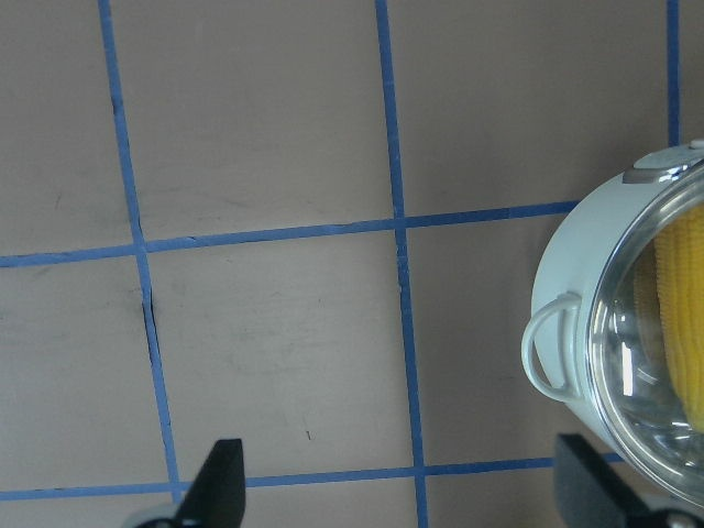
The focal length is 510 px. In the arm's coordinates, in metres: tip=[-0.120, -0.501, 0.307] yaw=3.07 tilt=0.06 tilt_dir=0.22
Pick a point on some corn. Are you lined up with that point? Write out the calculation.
Corn: at (680, 241)
Where the gripper would land: (387, 287)
Error right in the image ≈ 0.207 m
Error up in the image ≈ 0.048 m
Image right, in the arm's axes = (cos(yaw), sin(yaw)) = (cos(3.07), sin(3.07)) = (-0.997, 0.072)
Image up, in the arm's axes = (-sin(yaw), cos(yaw)) = (-0.072, -0.997)
Move = error right * image right + error up * image up = 0.207 * (-0.997, 0.072) + 0.048 * (-0.072, -0.997) = (-0.210, -0.033) m
New position = tip + move = (-0.120, -0.501) + (-0.210, -0.033) = (-0.330, -0.534) m
Length of the move = sqrt((-0.210)^2 + (-0.033)^2) = 0.213 m
Lined up (within 0.02 m)? 0.213 >= 0.02, so no
